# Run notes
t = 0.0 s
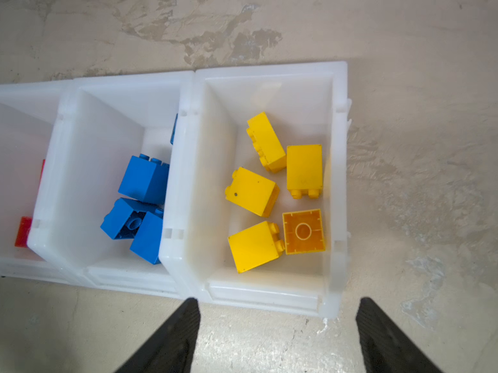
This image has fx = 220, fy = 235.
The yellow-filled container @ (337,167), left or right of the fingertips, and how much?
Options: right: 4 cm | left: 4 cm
right: 4 cm
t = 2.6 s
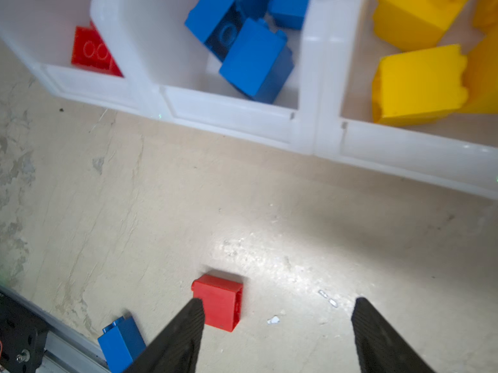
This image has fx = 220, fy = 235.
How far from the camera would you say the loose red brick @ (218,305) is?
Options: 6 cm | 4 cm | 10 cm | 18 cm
18 cm
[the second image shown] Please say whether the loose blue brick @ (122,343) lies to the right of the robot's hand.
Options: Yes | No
No
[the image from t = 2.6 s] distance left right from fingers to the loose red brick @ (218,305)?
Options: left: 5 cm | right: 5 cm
left: 5 cm
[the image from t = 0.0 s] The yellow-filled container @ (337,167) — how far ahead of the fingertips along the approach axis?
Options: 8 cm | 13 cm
8 cm
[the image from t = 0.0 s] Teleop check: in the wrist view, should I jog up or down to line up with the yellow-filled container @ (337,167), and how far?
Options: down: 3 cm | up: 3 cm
up: 3 cm
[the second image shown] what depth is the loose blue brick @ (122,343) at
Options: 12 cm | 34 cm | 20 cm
20 cm
